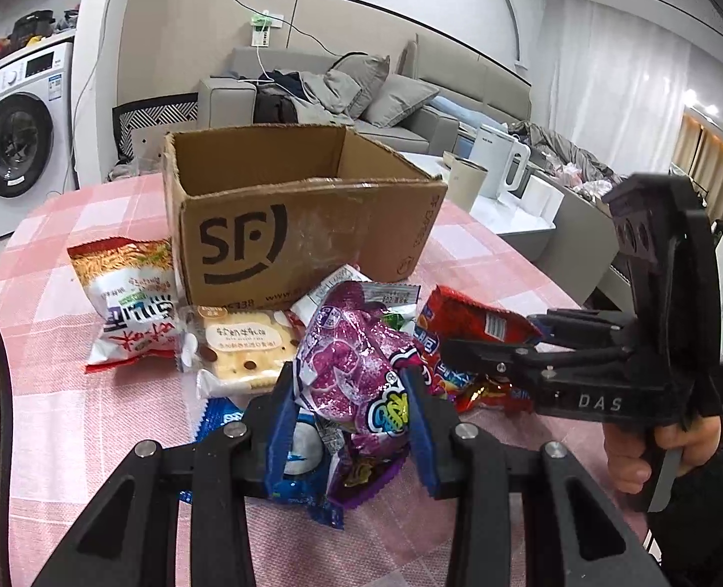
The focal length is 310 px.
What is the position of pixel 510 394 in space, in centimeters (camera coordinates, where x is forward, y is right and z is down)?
(19.4, 10.7, 7.2)

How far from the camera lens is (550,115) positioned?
284.2cm

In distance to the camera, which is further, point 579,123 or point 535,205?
point 579,123

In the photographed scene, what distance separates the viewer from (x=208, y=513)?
4.4 cm

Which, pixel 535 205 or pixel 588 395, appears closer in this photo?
pixel 588 395

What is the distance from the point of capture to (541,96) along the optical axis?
9.245ft

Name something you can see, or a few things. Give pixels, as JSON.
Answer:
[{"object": "counter", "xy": [60, 388]}]

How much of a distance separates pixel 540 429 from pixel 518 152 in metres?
1.190

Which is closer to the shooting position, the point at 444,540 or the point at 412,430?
the point at 412,430

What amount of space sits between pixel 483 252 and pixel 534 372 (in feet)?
1.051

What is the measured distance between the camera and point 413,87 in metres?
1.866

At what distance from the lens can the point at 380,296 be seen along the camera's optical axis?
0.135 m

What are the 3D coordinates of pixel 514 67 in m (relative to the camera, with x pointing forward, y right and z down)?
(2.684, 1.899, -2.774)

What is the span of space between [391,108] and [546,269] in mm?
1487

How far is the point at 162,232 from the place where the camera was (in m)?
0.323

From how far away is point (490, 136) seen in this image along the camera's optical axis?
1.033 metres

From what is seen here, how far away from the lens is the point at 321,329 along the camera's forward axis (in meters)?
0.117

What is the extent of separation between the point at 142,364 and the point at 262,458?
190 mm
